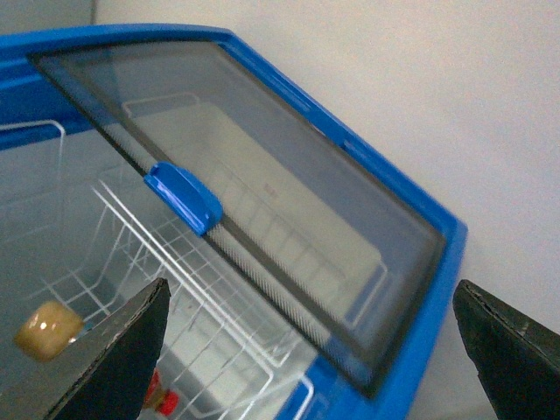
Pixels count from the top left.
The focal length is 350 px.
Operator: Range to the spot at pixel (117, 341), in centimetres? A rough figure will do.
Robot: 7 centimetres.
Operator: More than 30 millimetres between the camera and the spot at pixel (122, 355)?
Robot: yes
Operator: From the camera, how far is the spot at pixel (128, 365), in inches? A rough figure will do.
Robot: Estimated at 3 inches.
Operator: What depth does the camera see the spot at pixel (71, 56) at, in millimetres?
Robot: Around 424 millimetres.
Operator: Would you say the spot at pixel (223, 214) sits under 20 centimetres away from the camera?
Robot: no
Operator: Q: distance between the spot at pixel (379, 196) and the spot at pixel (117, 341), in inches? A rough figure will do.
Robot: Close to 20 inches.
